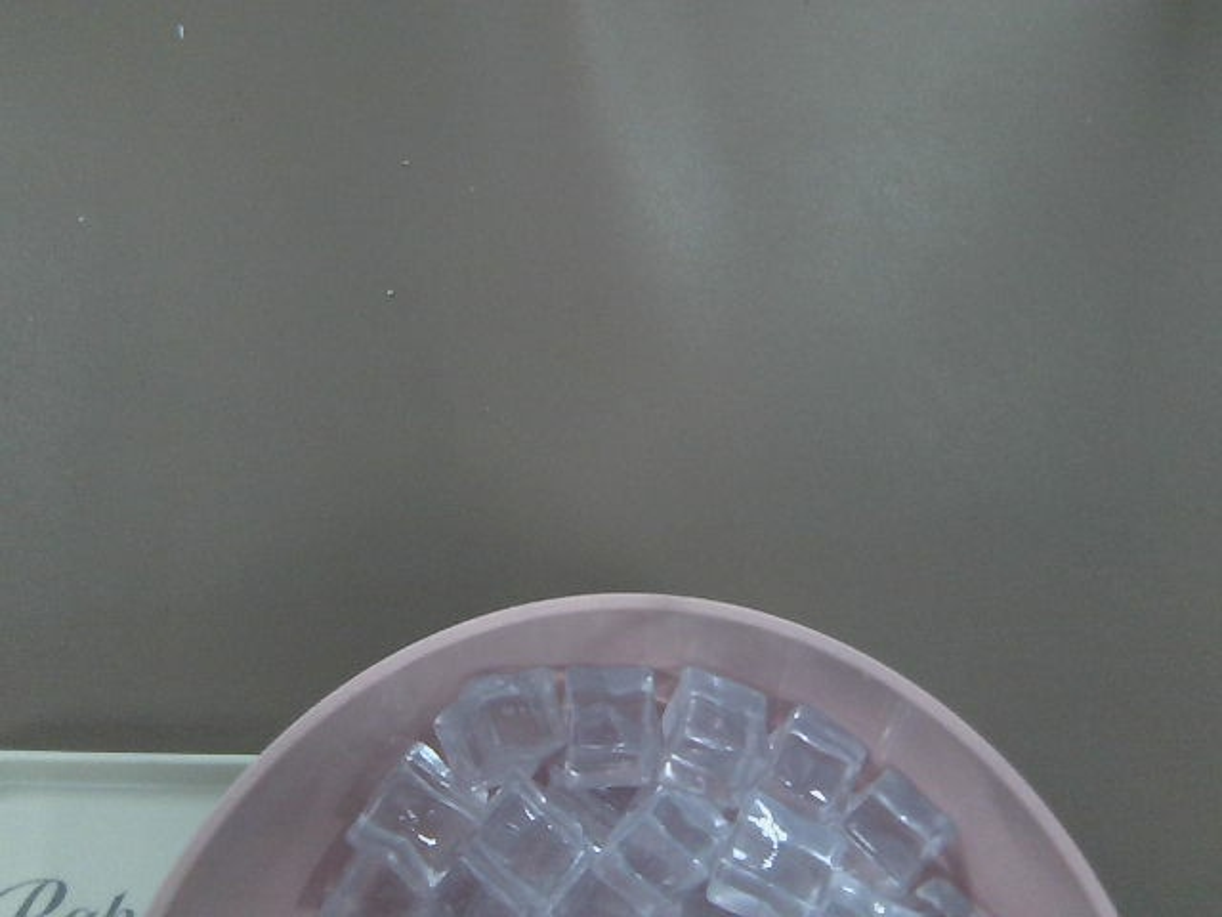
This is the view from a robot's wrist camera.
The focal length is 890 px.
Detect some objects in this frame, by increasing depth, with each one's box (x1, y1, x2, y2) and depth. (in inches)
- pink bowl: [151, 594, 1117, 917], 7.3 in
- clear ice cube: [844, 768, 957, 890], 8.0 in
- clear ice cube: [706, 793, 846, 917], 8.0 in
- clear ice cube: [348, 743, 483, 890], 8.2 in
- clear ice cube: [762, 705, 867, 818], 8.2 in
- clear ice cube: [603, 789, 727, 902], 8.2 in
- clear ice cube: [433, 669, 565, 789], 8.2 in
- clear ice cube: [464, 778, 592, 911], 8.2 in
- clear ice cube: [659, 667, 768, 808], 8.4 in
- clear ice cube: [561, 667, 661, 789], 8.4 in
- white tray: [0, 751, 254, 917], 10.4 in

